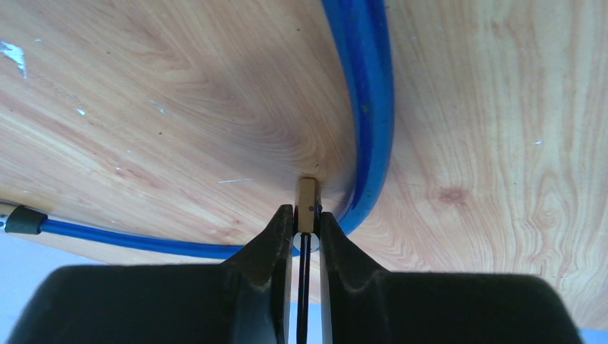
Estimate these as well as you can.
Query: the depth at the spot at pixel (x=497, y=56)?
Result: Roughly 7.4 cm.
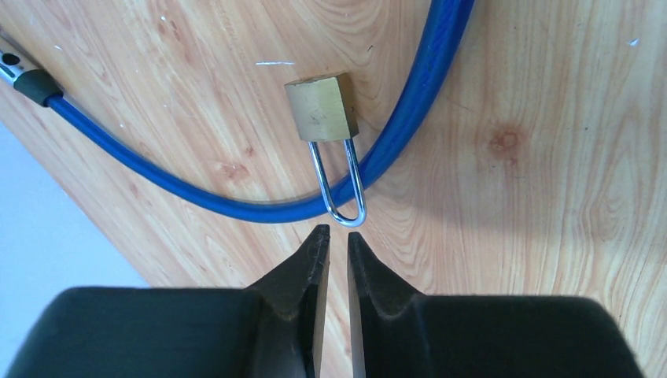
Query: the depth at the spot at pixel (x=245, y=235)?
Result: Roughly 28.1 cm.
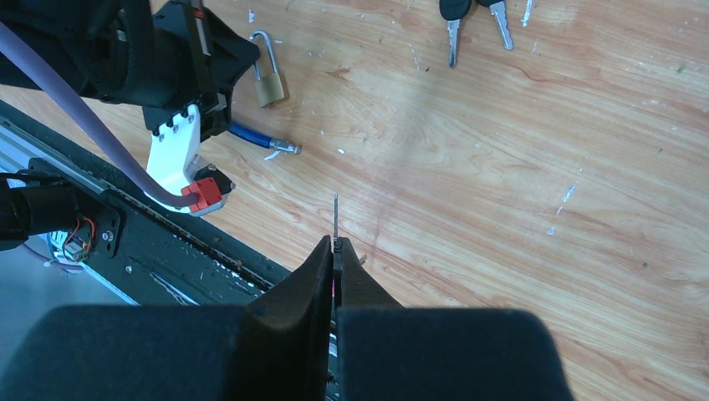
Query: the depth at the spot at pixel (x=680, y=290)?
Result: Roughly 25.2 cm.
